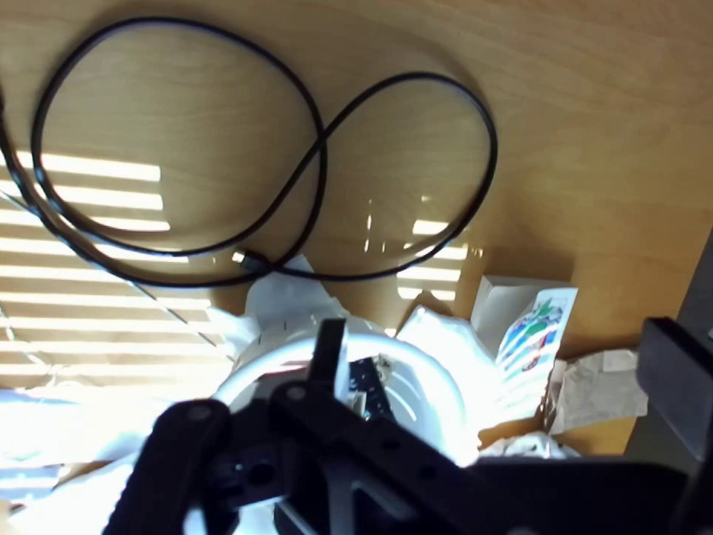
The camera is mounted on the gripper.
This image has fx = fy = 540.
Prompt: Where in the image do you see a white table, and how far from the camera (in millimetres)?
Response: I can't answer that: there isn't a white table in the photo.

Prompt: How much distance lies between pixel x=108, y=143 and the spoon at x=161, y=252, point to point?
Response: I can't spot any spoon.

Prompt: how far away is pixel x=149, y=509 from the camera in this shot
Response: 85 mm

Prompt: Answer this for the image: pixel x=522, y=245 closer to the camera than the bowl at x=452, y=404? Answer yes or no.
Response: no

